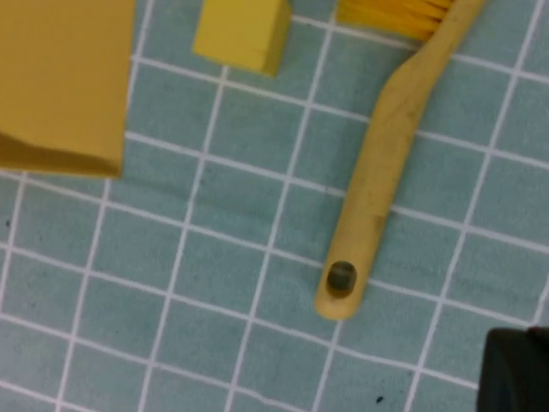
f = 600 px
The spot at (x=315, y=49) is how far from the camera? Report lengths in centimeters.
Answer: Estimated at 31.4 cm.
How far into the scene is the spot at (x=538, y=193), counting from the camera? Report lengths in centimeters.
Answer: About 30.5 cm.
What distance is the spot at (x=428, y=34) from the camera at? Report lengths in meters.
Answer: About 0.296 m.
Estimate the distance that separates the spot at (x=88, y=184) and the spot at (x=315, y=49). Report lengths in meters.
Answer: Straight line: 0.144 m.
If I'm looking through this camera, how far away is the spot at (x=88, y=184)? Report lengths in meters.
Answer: I'd say 0.337 m.
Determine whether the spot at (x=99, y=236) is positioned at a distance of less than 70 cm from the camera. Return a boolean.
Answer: true
